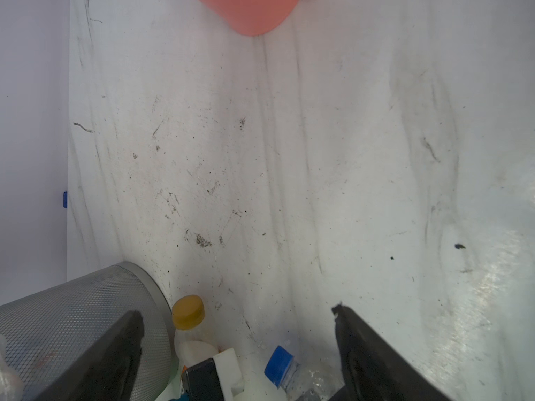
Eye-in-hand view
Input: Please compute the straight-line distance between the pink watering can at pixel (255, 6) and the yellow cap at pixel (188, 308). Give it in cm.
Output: 31.1
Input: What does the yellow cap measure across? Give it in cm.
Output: 4.0
